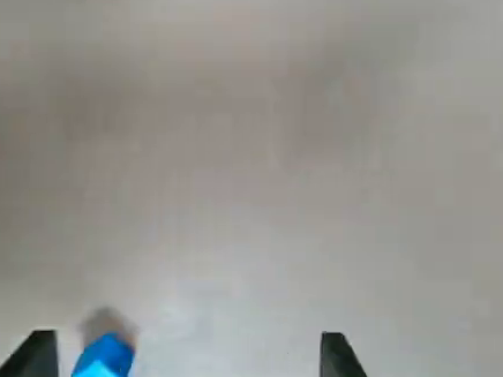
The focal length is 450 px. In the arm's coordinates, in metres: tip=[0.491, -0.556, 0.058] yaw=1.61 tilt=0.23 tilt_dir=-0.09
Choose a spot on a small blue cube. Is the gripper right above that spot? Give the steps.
Small blue cube: at (102, 369)
Going straight down, the gripper lands at: (203, 256)
Error right in the picture ≈ -0.049 m
Error up in the picture ≈ -0.053 m
Picture right, in the arm's axes = (cos(yaw), sin(yaw)) = (cos(1.61), sin(1.61)) = (-0.039, 0.999)
Picture up, in the arm's axes = (-sin(yaw), cos(yaw)) = (-0.999, -0.039)
Move = error right * picture right + error up * picture up = -0.049 * (-0.039, 0.999) + (-0.053) * (-0.999, -0.039) = (0.055, -0.047) m
New position = tip + move = (0.491, -0.556) + (0.055, -0.047) = (0.546, -0.603) m
Distance to move = sqrt(0.055^2 + (-0.047)^2) = 0.072 m
Lined up (within 0.02 m)? 0.072 >= 0.02, so no
